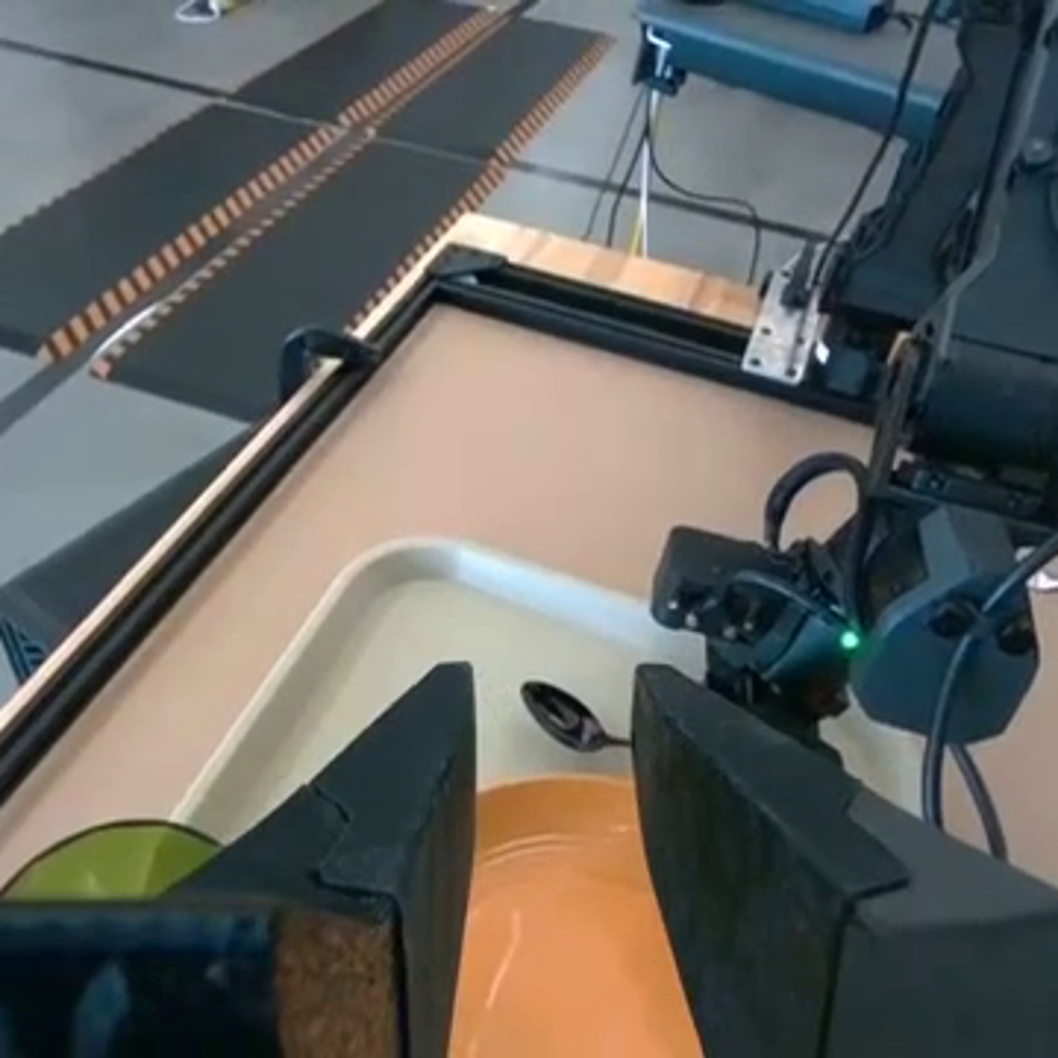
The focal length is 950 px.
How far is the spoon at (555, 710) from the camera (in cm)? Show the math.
True span ≈ 5.7 cm
Endpoints: (525, 686), (602, 749)
Span in the image = √((602 - 525)² + (749 - 686)²) = 99 px
Distance = focal length × true span / span in the image = 950 × 5.7 / 99 = 54.7 cm
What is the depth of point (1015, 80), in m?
0.422
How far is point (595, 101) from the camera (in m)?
3.951
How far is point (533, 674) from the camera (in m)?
0.587
